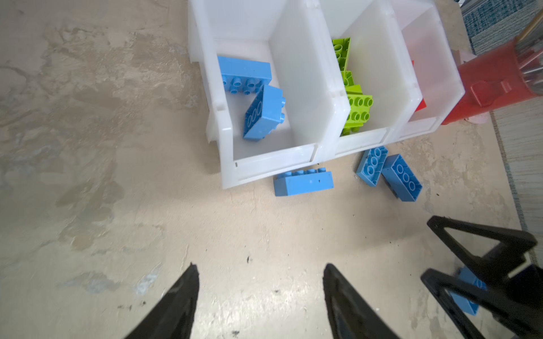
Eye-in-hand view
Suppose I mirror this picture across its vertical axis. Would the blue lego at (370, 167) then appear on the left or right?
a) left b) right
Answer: a
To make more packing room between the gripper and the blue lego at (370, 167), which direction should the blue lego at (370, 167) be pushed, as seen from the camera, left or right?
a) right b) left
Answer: a
